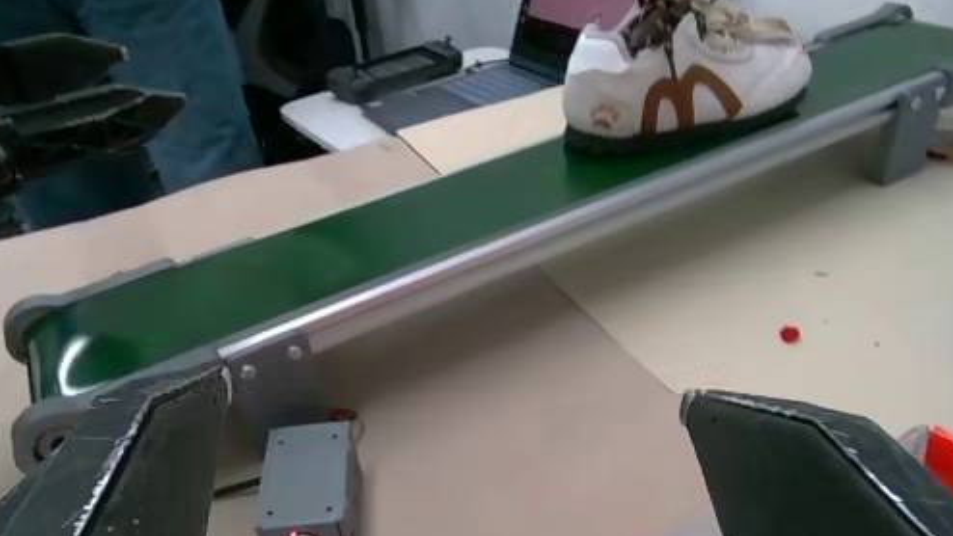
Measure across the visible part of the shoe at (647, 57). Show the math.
Physical span ≈ 13.6 cm
Endpoints: (567, 72), (793, 31)
Apparent span = √((793 − 567)² + (72 − 31)²) = 230 px
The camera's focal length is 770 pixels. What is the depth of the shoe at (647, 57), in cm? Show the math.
Distance from the camera = focal length × physical span / apparent span = 770 × 13.6 / 230 = 45.5 cm
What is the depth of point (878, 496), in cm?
6.8
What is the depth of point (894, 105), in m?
0.485
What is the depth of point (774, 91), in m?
0.445
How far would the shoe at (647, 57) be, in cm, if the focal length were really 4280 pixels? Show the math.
Distance from the camera = focal length × physical span / apparent span = 4280 × 13.6 / 230 = 253.1 cm
